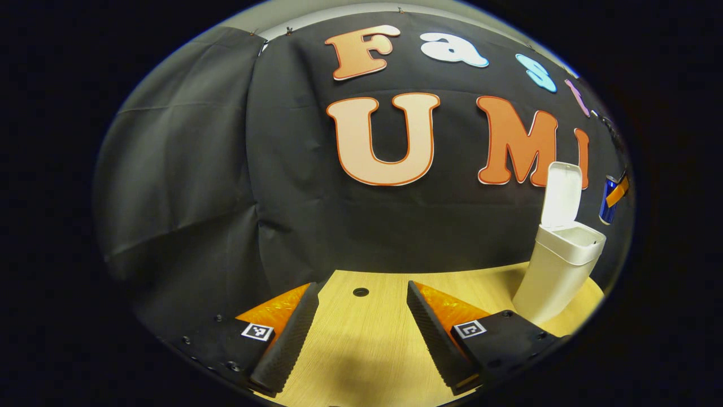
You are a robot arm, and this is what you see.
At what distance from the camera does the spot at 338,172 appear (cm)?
Approx. 53.7 centimetres.

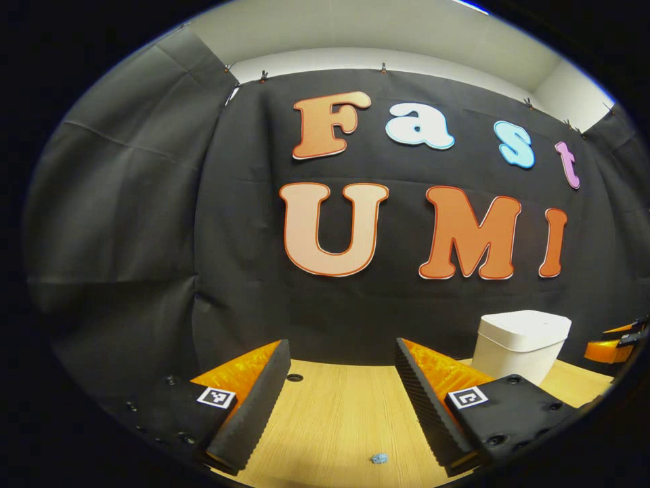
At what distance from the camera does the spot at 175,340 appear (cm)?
Approx. 46.5 centimetres.

